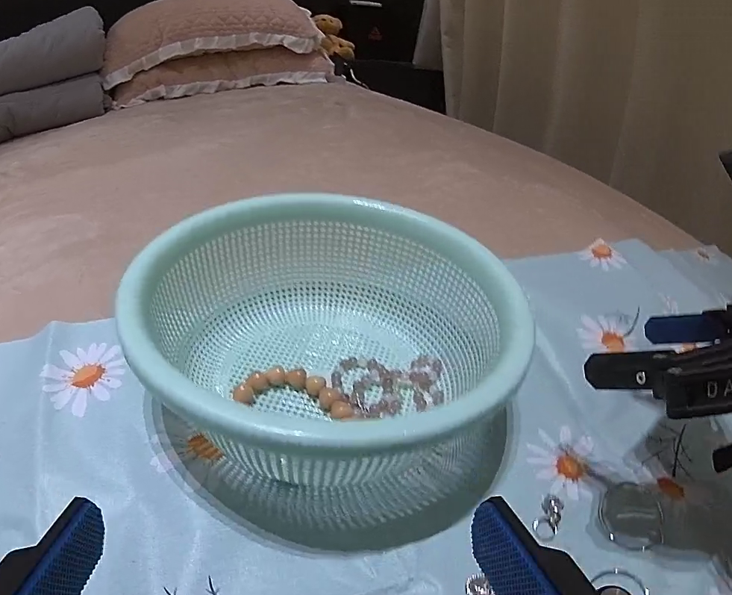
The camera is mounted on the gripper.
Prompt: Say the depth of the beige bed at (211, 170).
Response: ~57.0 centimeters

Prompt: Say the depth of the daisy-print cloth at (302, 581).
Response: ~16.9 centimeters

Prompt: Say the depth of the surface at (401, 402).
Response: ~26.3 centimeters

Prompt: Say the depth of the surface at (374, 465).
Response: ~18.3 centimeters

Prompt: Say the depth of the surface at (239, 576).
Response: ~16.6 centimeters

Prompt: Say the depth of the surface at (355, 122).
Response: ~83.5 centimeters

